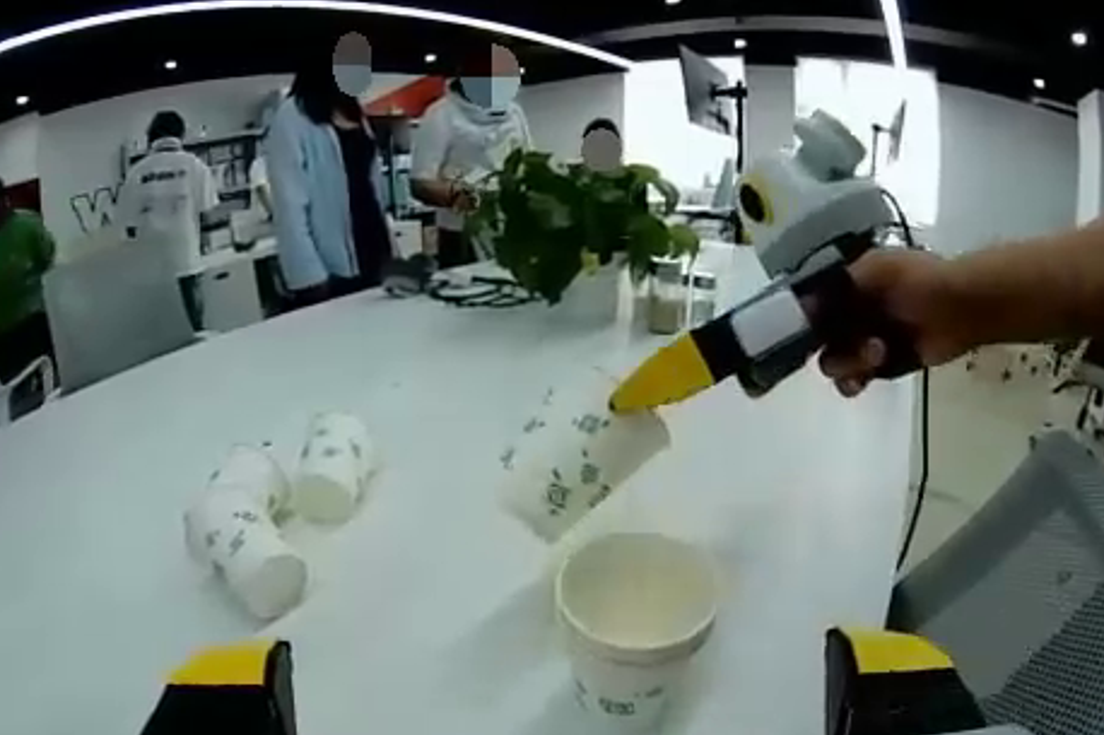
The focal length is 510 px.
If the camera may only move in a straight line, which of the paper cup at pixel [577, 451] or the potted plant is the shorter trip to bump? -> The paper cup.
If I tell someone to run a cable straight from the camera to one object, which needs more cable, the potted plant or the paper cup? -> The potted plant.
